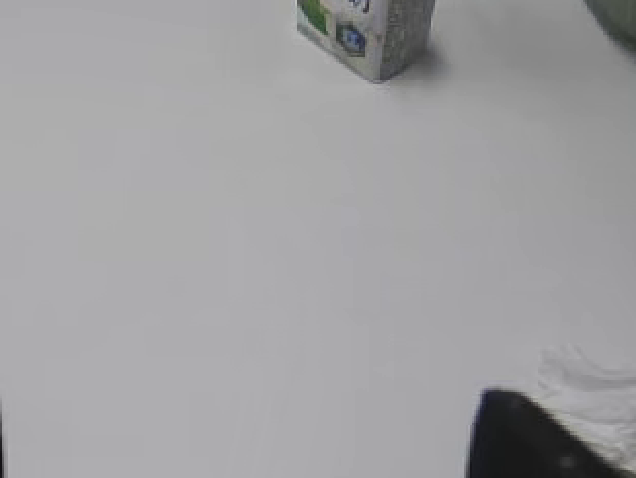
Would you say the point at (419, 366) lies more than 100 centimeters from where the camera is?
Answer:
no
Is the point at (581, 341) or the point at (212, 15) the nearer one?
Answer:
the point at (581, 341)
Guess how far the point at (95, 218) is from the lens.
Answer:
45.2 centimeters
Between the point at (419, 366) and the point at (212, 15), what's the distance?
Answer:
24.6 centimeters
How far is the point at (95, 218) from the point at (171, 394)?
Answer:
10.1 centimeters
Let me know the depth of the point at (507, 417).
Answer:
11.2 centimeters
